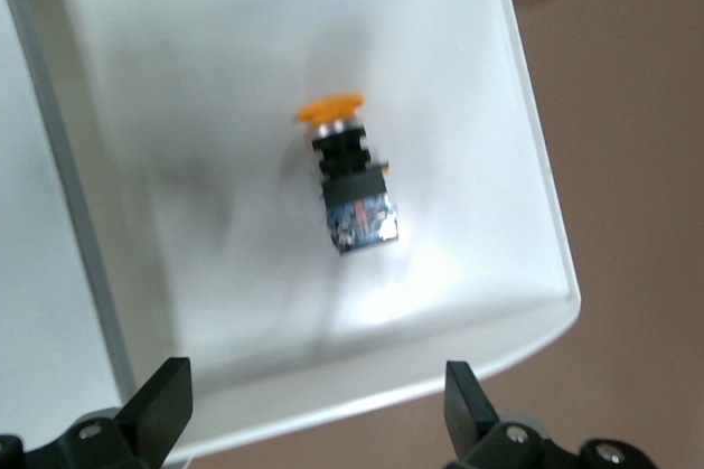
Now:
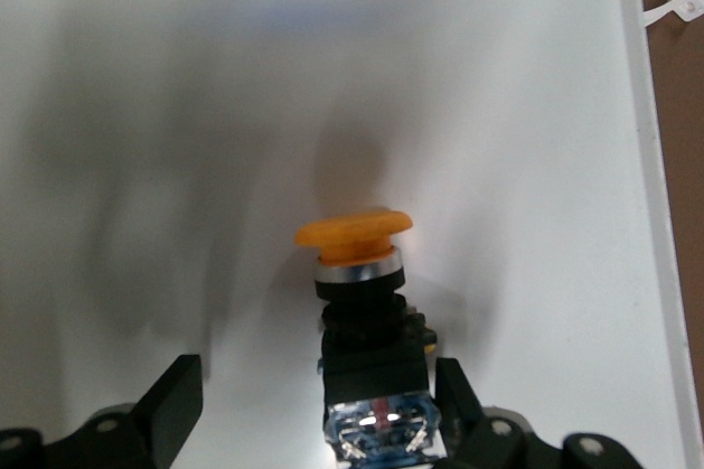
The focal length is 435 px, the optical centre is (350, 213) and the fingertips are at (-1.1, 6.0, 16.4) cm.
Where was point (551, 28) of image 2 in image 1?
out of view
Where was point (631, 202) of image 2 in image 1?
[511, 86]
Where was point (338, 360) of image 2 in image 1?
[331, 184]
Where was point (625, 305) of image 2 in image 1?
[513, 153]
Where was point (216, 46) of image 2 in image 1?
[237, 8]
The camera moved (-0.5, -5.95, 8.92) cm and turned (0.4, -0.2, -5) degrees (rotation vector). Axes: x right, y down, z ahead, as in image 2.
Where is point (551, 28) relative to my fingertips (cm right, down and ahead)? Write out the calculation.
Same point in image 1: out of view, so can't triangulate
Depth by eye ≈ 15.5 cm
Right of the camera = (x - centre x) * depth / focal length = (551 - 350) * 15.5 / 435 = 7.2 cm
Down from the camera = (y - centre y) * depth / focal length = (28 - 213) * 15.5 / 435 = -6.6 cm
Offset = (right, down, depth) - fingertips = (7.2, -6.6, 15.5) - (-1.1, 6.0, 16.4) = (8.3, -12.6, -0.9) cm
If I closed now, would that point be between the fingertips? no
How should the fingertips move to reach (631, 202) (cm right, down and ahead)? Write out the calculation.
Same point in image 1: (511, 86)
Lens distortion: small
Corrected for the turn = (511, 86) rotated by (-0.4, 0.2, 5) degrees = (523, 104)
Parallax in x = 523 - 631 = -108 px
Pixels from centre = 523 - 350 = 173 px
Depth = (focal length * move right - pixels from centre * move ahead) / parallax = (435 * (-0.5) - 173 * 8.92) / (-108) = (-217.5 - 1543.16) / (-108) = -1760.66 / (-108) = 16.3 cm
Right of the camera ≈ 10.7 cm
Down from the camera ≈ -0.4 cm
Offset = (right, down, depth) - fingertips = (10.7, -0.4, 16.3) - (-1.1, 6.0, 16.4) = (11.8, -6.4, -0.1) cm
If I closed now, would that point be between the fingertips? no
